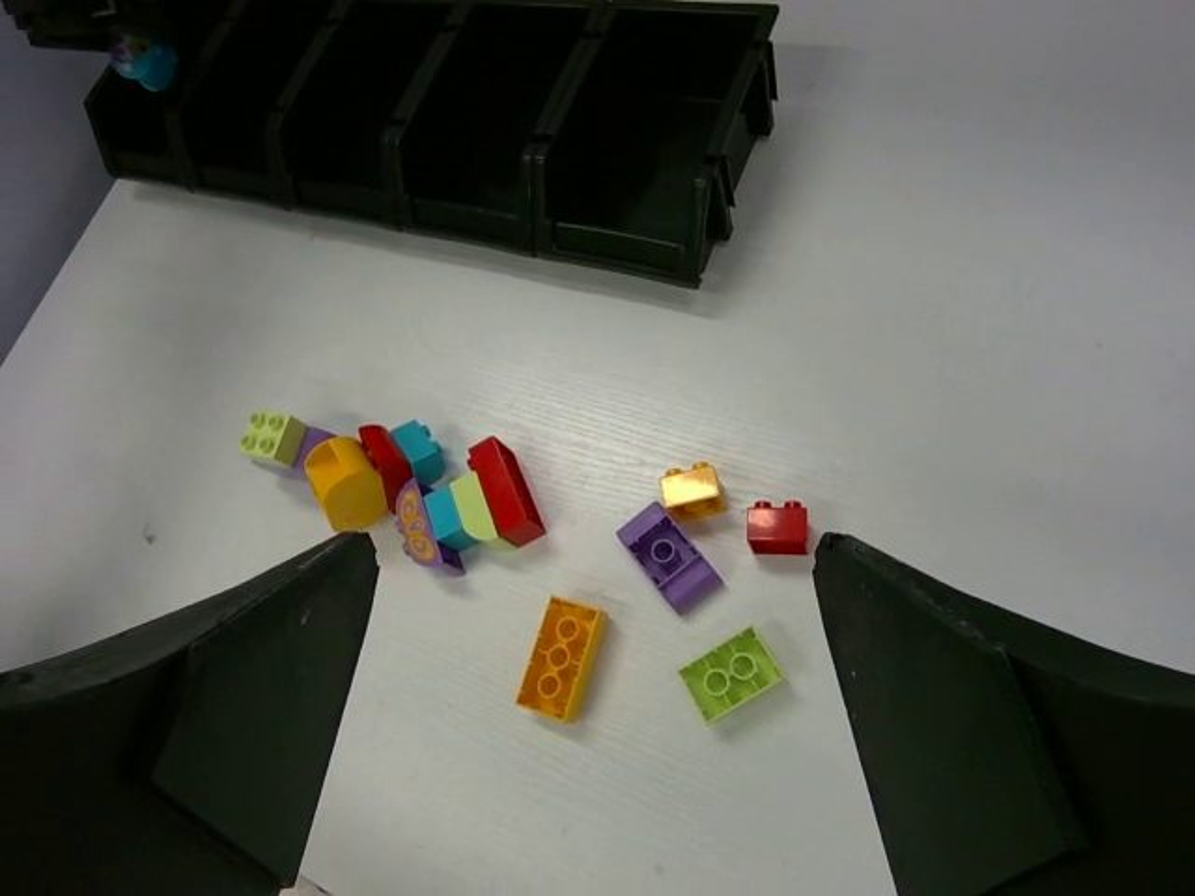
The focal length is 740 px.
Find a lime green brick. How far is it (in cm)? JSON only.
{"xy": [736, 671], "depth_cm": 38.6}
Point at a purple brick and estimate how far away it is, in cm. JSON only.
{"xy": [674, 564], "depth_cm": 41.8}
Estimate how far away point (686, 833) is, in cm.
37.8
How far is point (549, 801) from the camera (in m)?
0.404
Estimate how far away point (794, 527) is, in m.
0.389
